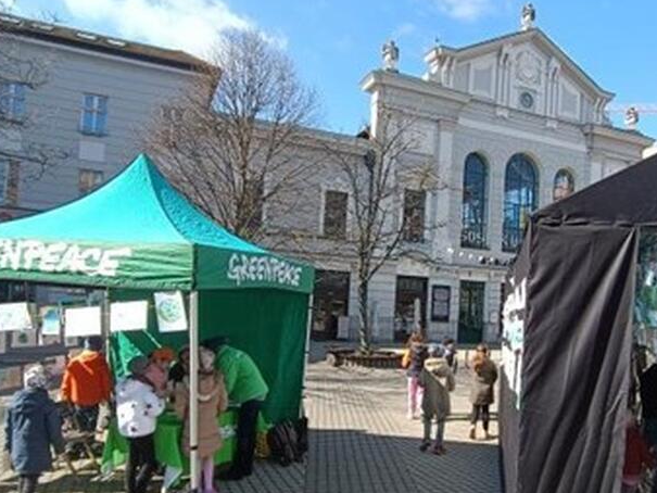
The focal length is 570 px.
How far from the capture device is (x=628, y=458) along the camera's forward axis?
4827 mm

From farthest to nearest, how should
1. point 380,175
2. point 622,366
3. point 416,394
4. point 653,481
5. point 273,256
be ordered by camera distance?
point 380,175 → point 416,394 → point 273,256 → point 653,481 → point 622,366

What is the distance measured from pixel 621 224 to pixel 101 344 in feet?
22.1

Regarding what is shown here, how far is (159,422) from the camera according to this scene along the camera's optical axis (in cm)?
606

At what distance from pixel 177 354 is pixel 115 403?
154 centimetres

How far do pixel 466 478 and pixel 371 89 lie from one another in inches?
1024

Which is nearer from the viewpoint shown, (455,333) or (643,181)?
(643,181)

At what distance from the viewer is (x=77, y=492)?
6.35 meters

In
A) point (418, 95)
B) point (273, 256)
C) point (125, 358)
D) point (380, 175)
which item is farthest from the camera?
point (418, 95)

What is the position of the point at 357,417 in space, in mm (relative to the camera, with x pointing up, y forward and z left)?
(-3307, 10843, -581)

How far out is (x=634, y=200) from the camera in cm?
435

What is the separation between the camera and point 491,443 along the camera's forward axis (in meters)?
8.94

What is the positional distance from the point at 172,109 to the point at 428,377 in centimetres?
1683

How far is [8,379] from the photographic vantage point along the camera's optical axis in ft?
22.4

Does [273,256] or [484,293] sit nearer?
[273,256]

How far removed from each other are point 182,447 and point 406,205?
22.4 meters

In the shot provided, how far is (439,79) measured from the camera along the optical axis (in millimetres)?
32453

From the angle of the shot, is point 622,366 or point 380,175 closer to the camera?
point 622,366

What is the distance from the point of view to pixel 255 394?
272 inches

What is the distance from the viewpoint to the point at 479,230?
109 feet

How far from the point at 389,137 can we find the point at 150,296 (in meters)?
21.9

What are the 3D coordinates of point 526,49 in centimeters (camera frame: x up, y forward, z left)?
(1177, 3455, -1193)

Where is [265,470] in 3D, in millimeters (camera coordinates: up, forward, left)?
(-2864, 7207, 792)
